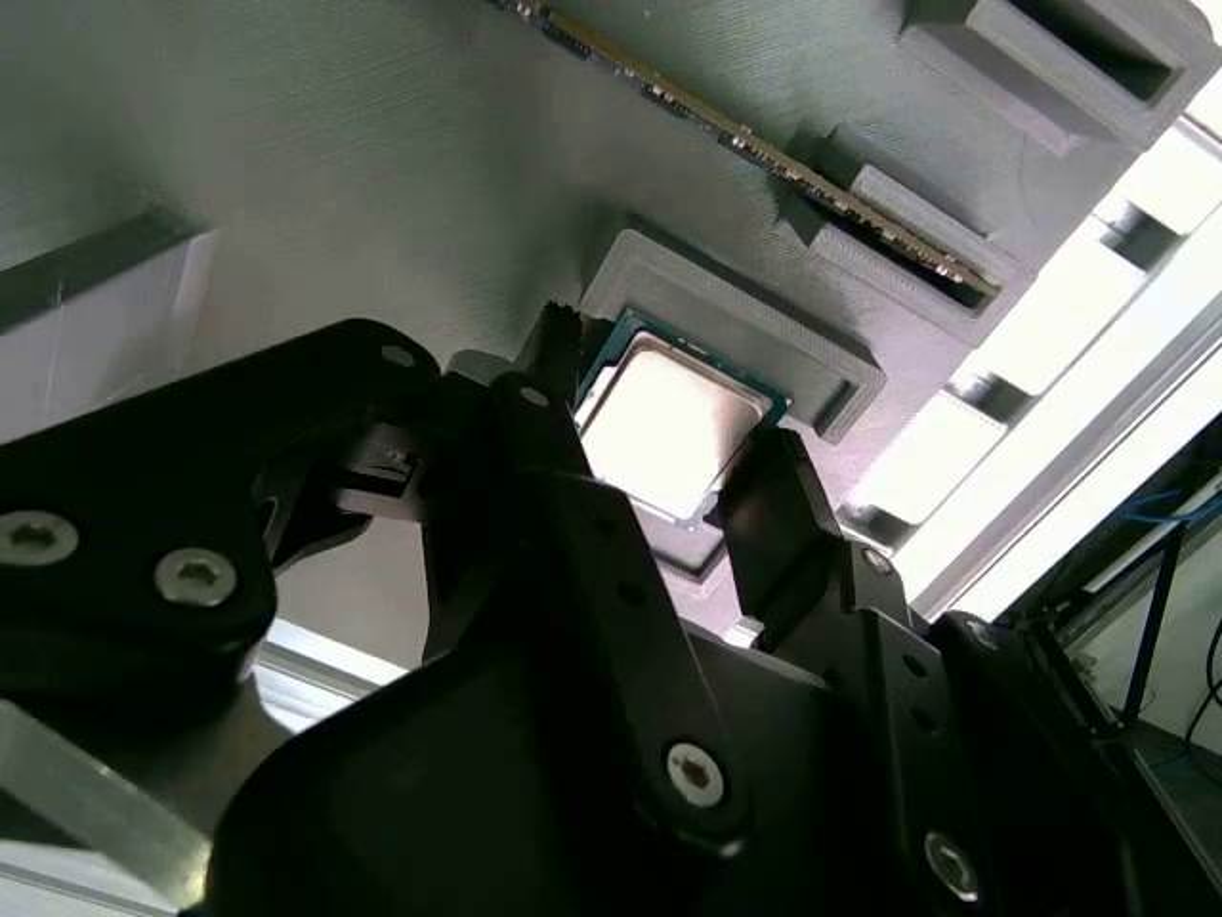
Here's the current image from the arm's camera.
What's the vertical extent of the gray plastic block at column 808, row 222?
Approximately 28 millimeters.
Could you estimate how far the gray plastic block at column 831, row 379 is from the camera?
Approximately 145 millimeters.
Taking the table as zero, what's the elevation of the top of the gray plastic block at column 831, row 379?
Approximately 16 millimeters.
